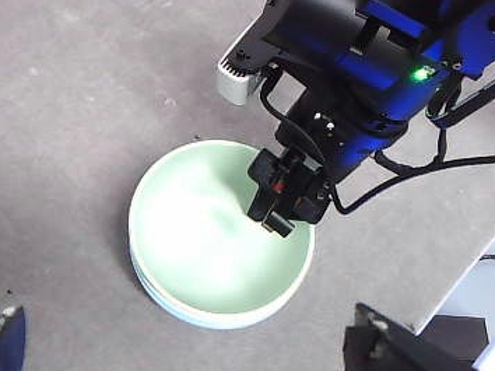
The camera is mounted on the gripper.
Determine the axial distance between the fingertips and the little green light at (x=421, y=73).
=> Approx. 23.1 centimetres.
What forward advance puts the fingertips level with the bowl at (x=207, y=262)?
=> Approx. 34.7 centimetres.
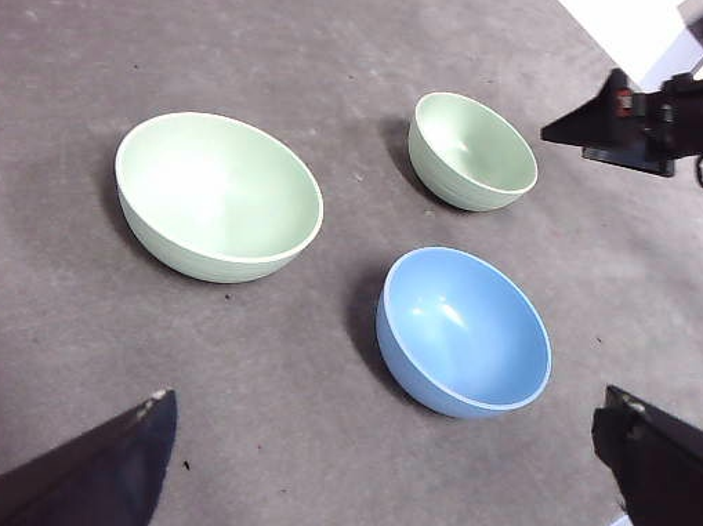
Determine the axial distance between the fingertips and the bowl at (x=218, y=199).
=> Approx. 35.0 centimetres.
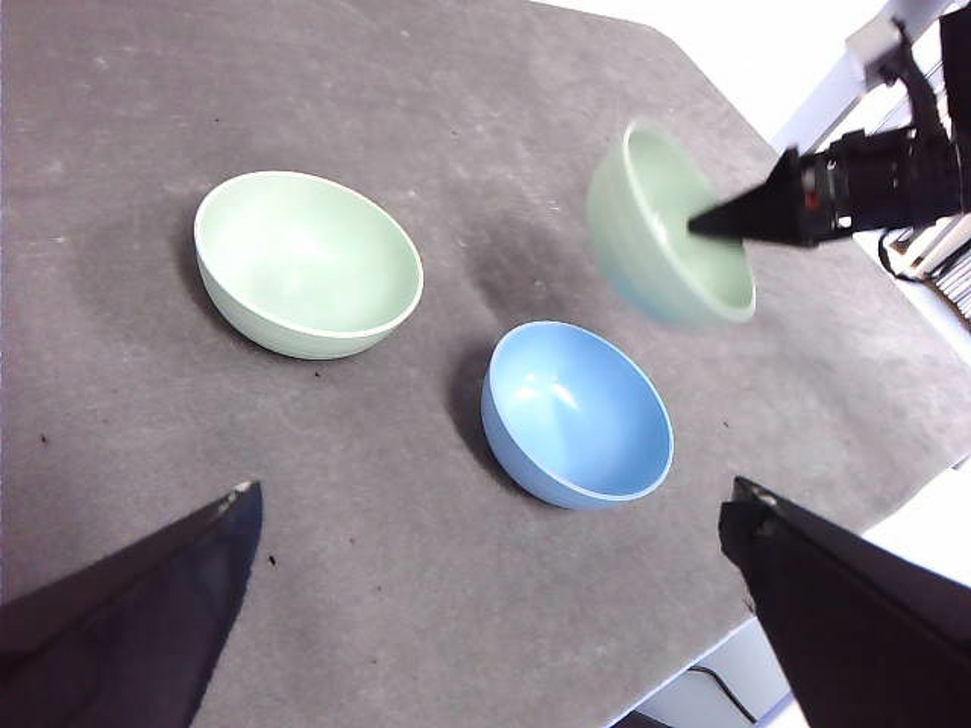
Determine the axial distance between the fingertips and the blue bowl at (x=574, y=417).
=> Approx. 34.2 centimetres.
